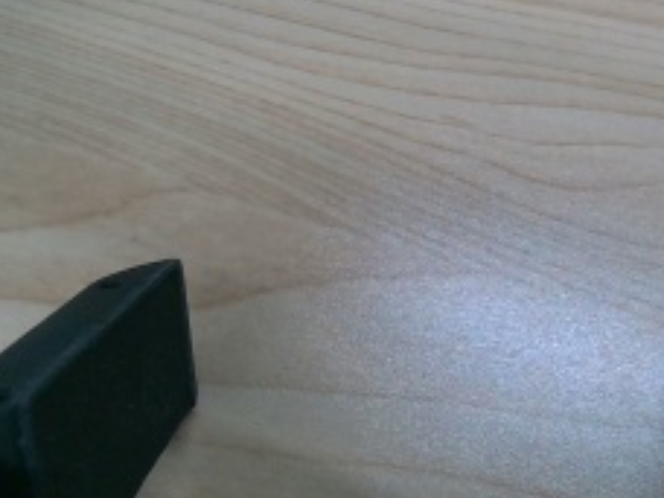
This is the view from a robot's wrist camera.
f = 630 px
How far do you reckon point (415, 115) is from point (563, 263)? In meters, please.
0.041 m
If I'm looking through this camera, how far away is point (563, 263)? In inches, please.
4.2 in
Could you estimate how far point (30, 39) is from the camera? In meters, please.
0.140 m
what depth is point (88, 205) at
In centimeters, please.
12.0 cm
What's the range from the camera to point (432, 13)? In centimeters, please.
13.4 cm
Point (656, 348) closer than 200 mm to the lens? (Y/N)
Y
